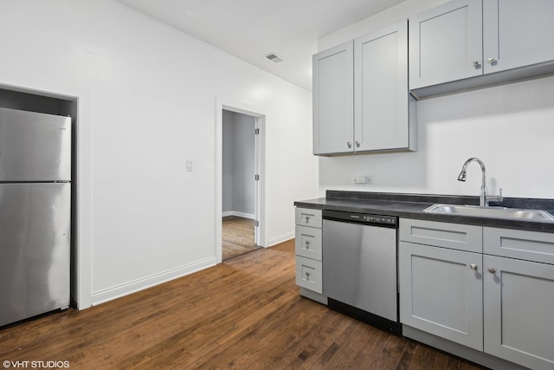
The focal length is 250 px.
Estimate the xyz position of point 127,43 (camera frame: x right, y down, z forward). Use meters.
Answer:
(-1.47, -1.38, 2.46)

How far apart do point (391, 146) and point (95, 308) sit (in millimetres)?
2940

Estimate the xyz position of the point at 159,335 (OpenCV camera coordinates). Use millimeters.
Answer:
(-858, 1102, 1832)

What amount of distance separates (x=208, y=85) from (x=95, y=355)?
9.23ft

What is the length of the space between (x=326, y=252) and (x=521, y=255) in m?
1.22

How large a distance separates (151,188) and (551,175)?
3330 millimetres

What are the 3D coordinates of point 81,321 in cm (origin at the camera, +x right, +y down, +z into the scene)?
(-156, 109, 200)

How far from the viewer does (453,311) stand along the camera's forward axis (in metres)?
1.55

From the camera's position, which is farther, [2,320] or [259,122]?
[259,122]

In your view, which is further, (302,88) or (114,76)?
(302,88)

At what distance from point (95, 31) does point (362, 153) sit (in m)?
2.72

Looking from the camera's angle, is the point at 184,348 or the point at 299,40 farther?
the point at 299,40

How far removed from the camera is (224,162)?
6.75 metres

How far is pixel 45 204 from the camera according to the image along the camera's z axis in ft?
6.62

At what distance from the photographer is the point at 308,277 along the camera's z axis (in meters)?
2.31

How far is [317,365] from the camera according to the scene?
1.54 meters

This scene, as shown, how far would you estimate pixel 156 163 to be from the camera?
2.67m

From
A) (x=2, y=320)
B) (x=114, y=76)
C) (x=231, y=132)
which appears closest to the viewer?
(x=2, y=320)

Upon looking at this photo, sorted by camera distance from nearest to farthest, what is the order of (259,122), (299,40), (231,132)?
(299,40)
(259,122)
(231,132)

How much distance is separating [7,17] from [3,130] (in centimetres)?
83

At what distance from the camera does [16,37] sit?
187 centimetres

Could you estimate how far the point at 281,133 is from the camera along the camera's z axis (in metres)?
4.20

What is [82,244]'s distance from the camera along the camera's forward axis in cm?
219
